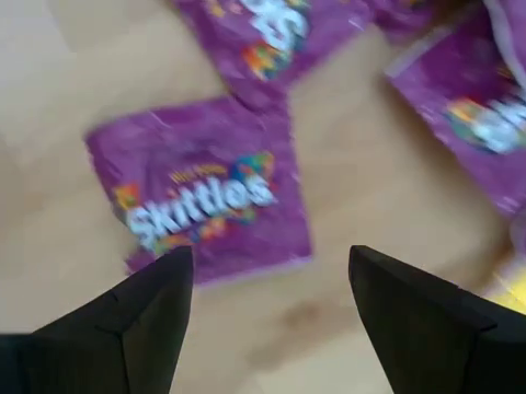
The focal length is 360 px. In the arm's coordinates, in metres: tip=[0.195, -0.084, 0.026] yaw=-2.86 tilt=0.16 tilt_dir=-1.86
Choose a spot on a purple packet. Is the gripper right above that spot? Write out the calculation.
Purple packet: pixel (202, 197)
Going straight down, the gripper lands at: (255, 230)
Gap right in the image ~ -0.021 m
Gap up in the image ~ 0.014 m
Image right, in the arm's axes = (cos(yaw), sin(yaw)) = (cos(-2.86), sin(-2.86)) = (-0.961, -0.278)
Image up, in the arm's axes = (-sin(yaw), cos(yaw)) = (0.278, -0.961)
Move = gap right * image right + gap up * image up = -0.021 * (-0.961, -0.278) + 0.014 * (0.278, -0.961) = (0.024, -0.008) m
Goal = tip + move = (0.195, -0.084) + (0.024, -0.008) = (0.219, -0.092) m
Distance to move = sqrt(0.024**2 + (-0.008)**2) = 0.025 m
Lined up (within 0.02 m)? 0.025 >= 0.02, so no
